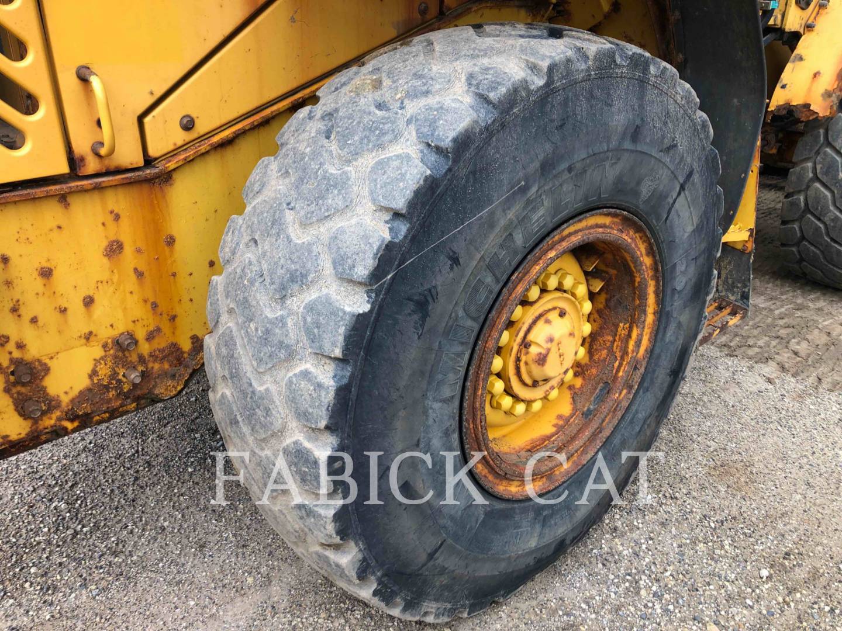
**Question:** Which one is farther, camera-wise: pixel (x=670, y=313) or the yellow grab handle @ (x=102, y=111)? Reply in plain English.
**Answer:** Of pixel (x=670, y=313) and the yellow grab handle @ (x=102, y=111), the one farther from the camera is pixel (x=670, y=313).

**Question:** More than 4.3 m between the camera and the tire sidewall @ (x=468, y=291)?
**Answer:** no

